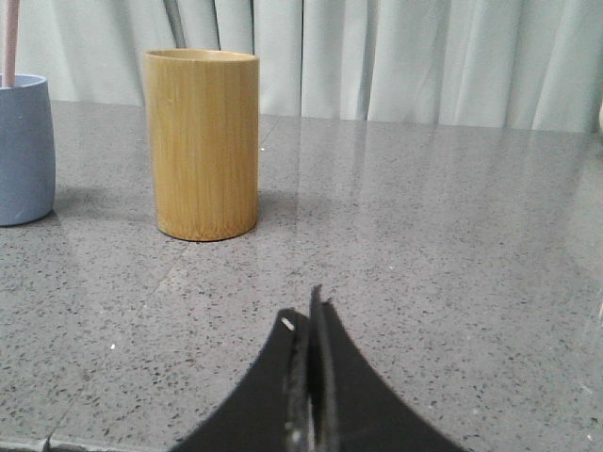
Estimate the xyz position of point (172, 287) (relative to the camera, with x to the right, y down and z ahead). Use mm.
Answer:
(-79, 46, 293)

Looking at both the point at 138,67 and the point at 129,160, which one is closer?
the point at 129,160

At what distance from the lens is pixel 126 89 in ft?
2.558

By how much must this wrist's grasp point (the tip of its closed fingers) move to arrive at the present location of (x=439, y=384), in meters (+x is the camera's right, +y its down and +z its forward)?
(0.065, 0.050, 0.108)

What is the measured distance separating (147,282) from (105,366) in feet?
0.250

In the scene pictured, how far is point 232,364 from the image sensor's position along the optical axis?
23.3cm

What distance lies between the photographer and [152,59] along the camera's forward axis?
0.306 m

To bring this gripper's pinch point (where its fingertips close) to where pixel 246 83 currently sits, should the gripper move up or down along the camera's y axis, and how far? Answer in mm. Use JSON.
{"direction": "up", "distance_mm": 122}

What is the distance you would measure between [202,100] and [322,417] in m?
0.264

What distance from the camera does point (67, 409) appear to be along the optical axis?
20.5 centimetres

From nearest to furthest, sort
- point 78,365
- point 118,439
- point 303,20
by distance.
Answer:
point 118,439 → point 78,365 → point 303,20

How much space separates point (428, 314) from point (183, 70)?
21.5 centimetres

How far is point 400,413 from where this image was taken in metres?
0.070

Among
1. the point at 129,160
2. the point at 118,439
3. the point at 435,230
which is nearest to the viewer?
the point at 118,439

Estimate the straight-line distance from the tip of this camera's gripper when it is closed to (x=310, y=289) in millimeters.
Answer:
180

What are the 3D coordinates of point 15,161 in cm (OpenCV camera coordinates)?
(-20.4, -3.9, 33.8)

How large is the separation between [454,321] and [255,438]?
0.230 meters

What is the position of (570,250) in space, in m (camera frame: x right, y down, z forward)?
(0.208, 0.027, 0.359)

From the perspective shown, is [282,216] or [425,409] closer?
[425,409]

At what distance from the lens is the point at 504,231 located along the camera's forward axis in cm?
38.7

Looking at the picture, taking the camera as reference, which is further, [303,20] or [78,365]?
[303,20]

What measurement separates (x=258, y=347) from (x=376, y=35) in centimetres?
59.2

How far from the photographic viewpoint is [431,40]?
2.280ft

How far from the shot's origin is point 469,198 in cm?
45.3

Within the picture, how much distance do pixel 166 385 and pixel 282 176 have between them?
302 mm

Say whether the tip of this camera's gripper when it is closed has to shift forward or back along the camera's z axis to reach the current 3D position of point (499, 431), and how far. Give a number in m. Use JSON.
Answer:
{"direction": "forward", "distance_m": 0.084}

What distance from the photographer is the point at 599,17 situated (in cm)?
64.8
